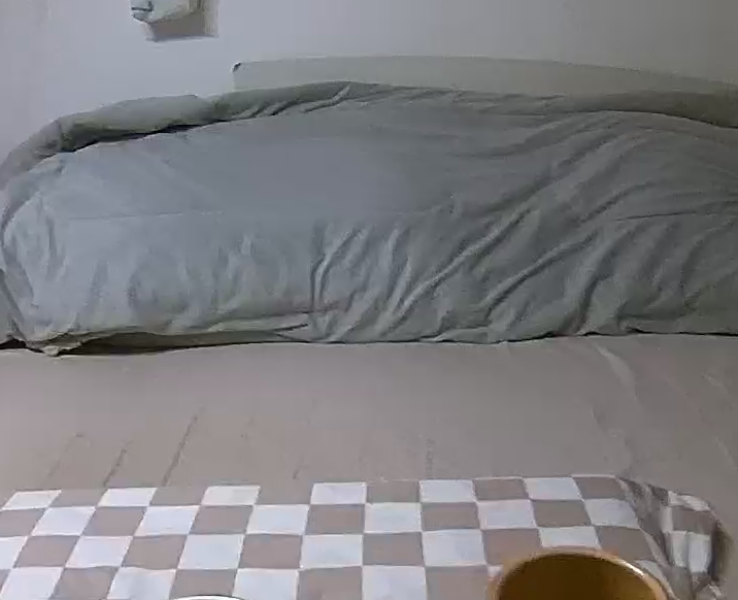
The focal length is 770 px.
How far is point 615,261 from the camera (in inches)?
45.23

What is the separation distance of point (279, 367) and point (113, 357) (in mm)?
255

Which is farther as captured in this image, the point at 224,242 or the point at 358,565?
the point at 224,242

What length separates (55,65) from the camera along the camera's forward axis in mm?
1402

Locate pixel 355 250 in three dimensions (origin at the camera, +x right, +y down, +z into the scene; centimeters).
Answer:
(-1.9, -7.4, 112.8)

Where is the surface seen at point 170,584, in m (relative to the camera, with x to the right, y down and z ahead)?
(-0.124, 0.177, 0.447)

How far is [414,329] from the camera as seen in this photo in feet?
3.669

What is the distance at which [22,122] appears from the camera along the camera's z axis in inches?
56.05

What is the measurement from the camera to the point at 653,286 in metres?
1.132

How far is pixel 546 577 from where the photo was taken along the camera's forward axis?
0.282 m

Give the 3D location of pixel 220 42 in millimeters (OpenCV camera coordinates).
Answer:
(-267, -507, 1413)

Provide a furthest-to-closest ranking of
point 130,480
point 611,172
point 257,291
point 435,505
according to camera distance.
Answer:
point 611,172
point 257,291
point 130,480
point 435,505

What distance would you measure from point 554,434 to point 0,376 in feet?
2.471

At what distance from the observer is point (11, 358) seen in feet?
3.543

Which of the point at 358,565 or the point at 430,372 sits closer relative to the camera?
the point at 358,565

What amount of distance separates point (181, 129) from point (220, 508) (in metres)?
0.963

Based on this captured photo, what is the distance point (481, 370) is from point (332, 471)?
1.059ft

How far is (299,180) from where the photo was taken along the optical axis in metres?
1.201

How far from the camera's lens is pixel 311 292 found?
1.113m

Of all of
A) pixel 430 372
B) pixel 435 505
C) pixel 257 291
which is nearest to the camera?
pixel 435 505

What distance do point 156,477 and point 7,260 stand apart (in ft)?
1.747

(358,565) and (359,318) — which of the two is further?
(359,318)

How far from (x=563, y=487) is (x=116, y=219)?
2.693ft
